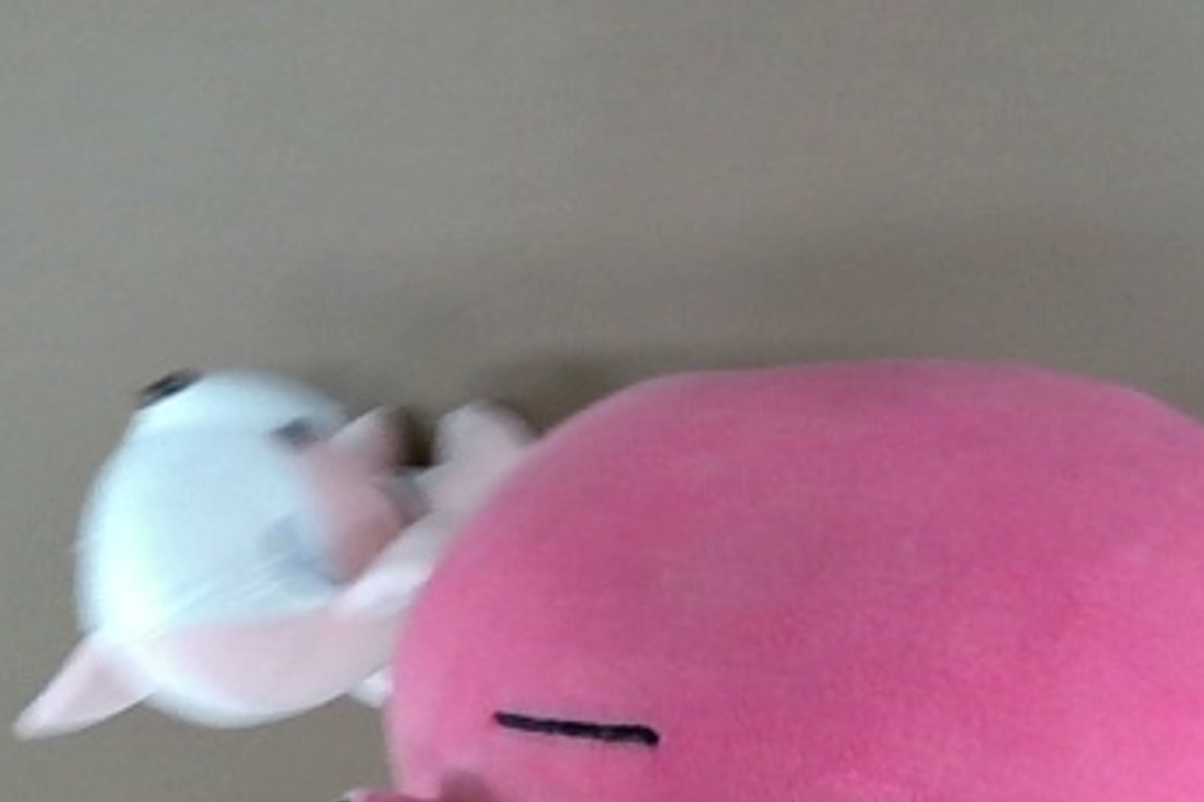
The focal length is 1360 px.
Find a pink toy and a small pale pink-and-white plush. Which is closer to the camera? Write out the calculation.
Pink toy: at (981, 670), depth: about 20.1 cm
Small pale pink-and-white plush: at (257, 544), depth: about 40.4 cm
Comparison: 20.1 < 40.4
Closer: pink toy
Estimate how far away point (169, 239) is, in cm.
56.0
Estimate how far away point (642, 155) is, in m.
0.487
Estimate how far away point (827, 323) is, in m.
0.486
